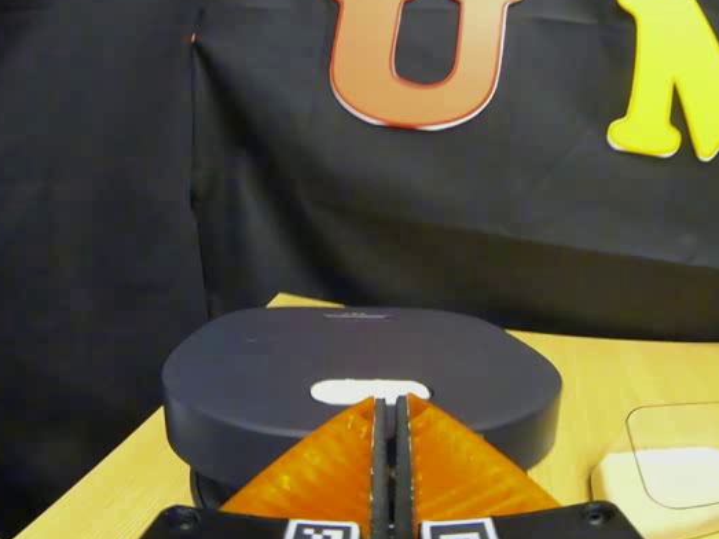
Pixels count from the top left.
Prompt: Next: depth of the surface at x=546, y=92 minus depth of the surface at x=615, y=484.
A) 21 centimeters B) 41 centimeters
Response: A)

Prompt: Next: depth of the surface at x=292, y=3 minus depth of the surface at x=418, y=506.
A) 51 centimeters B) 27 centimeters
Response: A)

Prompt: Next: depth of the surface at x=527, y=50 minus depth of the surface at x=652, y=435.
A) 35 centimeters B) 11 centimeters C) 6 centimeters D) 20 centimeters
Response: B)

